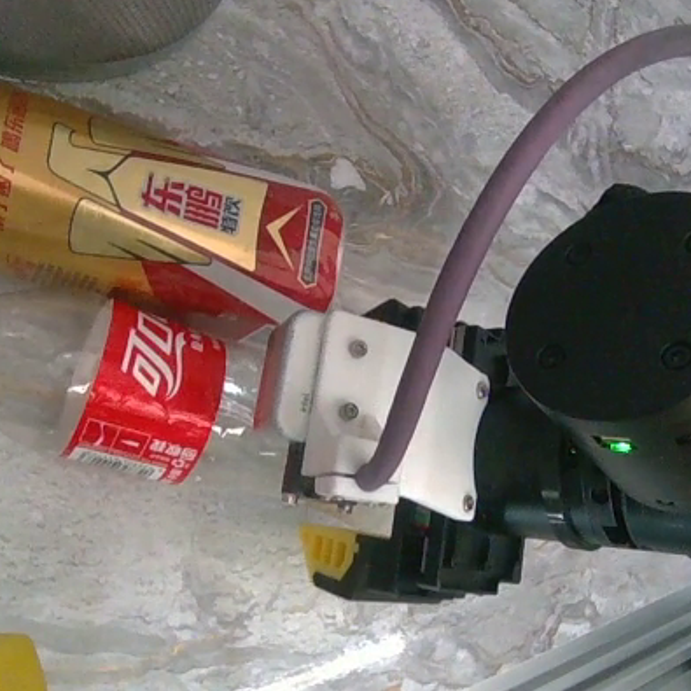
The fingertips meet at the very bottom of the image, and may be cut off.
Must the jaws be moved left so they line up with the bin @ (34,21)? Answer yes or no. yes
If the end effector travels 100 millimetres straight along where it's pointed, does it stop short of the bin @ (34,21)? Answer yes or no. yes
